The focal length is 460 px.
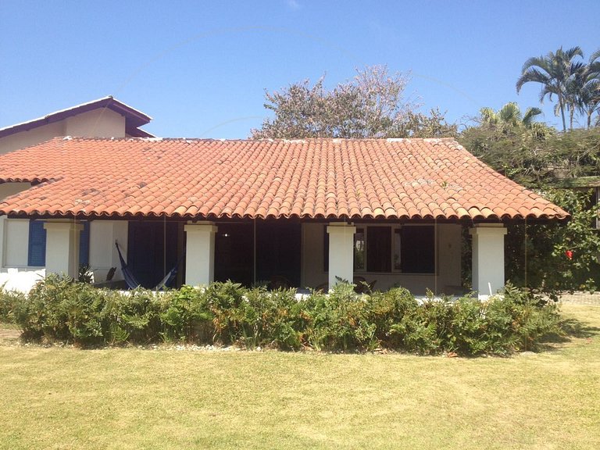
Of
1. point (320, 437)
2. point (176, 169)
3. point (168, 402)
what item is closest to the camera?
point (320, 437)

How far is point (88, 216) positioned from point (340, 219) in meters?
4.91

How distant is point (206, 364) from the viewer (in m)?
7.09

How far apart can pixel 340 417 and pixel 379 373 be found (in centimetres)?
181

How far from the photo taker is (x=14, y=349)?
7.96 meters

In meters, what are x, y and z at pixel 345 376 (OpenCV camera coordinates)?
(0.64, 2.11, 6.45)

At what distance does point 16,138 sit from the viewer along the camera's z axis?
53.6 ft

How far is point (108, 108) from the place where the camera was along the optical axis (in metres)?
17.6

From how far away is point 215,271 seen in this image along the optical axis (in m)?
12.9

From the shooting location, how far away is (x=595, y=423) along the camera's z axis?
193 inches

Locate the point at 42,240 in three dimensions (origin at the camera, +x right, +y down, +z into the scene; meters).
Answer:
(-6.76, 0.40, 12.17)

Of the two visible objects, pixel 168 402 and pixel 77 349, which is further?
pixel 77 349

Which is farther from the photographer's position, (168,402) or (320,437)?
(168,402)

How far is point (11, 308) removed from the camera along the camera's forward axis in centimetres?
947

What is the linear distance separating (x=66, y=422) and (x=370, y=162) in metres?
9.55

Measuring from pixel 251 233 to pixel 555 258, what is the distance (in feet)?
24.4

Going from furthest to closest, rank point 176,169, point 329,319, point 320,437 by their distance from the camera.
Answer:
point 176,169
point 329,319
point 320,437

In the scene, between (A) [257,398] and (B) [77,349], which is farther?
(B) [77,349]

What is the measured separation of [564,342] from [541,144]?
32.7ft

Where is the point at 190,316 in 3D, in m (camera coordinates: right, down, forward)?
(-1.93, 1.60, 8.15)

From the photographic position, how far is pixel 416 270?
12.5 metres

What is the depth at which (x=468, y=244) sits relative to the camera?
13.2 meters

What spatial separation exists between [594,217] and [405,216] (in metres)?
4.73
